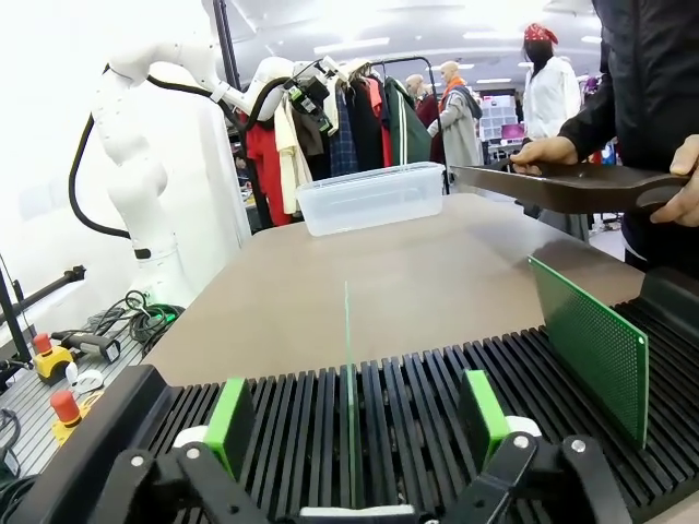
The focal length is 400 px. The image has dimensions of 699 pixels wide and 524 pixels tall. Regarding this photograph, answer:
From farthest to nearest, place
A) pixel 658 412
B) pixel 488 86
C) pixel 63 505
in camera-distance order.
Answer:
pixel 488 86 → pixel 658 412 → pixel 63 505

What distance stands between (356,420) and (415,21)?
204.34 inches

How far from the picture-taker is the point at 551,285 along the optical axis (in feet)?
0.71

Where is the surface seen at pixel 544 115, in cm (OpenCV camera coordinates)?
(118.0, -94.8, 207.0)

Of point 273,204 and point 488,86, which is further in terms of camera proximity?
point 488,86

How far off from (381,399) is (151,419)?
16.8cm

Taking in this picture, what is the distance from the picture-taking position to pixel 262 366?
1.075 ft

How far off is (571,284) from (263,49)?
5.16m

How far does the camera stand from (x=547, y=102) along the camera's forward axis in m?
2.02

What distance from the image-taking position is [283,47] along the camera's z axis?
444.3cm

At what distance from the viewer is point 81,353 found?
29.32 inches

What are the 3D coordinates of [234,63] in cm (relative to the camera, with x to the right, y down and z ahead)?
(-69.0, -123.0, 205.0)

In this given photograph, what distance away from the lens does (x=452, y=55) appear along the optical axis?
5.85 meters

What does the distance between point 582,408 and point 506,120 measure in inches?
329.72

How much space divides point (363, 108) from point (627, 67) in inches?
61.08

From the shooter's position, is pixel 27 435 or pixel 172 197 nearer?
pixel 27 435

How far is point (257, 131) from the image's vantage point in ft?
6.76

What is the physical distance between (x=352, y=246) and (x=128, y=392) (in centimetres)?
48.9

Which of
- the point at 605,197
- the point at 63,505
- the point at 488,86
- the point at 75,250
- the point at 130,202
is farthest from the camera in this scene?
the point at 488,86

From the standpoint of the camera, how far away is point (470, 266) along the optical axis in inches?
18.77

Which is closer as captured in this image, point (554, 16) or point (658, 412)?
point (658, 412)

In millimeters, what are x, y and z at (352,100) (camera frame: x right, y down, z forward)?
(9, -862, 1876)

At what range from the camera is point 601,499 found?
6.7 centimetres
